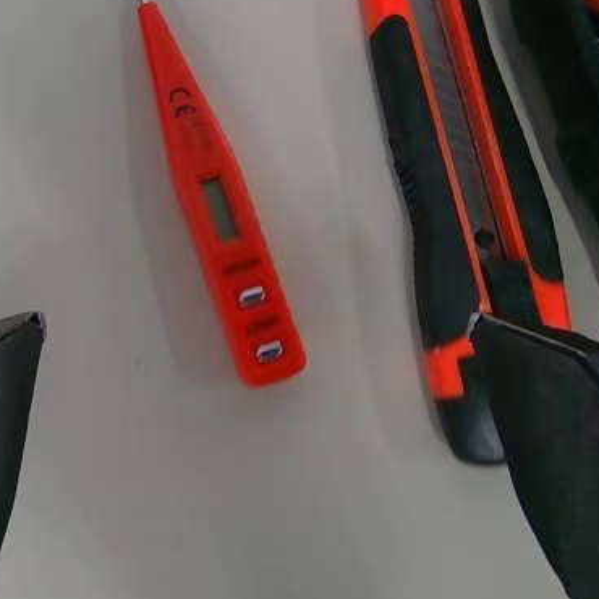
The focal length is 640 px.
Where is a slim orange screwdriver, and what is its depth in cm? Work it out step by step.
Location: (214, 195)
Endpoints: (171, 175), (233, 154)
Apparent size = √((233 − 171)² + (175 − 154)²) = 65 px
Real size ≈ 1.7 cm
Depth = focal length × real size / apparent size = 640 × 1.7 / 65 = 16.7 cm
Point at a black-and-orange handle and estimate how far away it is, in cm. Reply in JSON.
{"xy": [447, 274], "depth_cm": 16.4}
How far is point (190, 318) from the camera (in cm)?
16.8
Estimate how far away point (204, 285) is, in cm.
16.9
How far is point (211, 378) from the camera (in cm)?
16.8
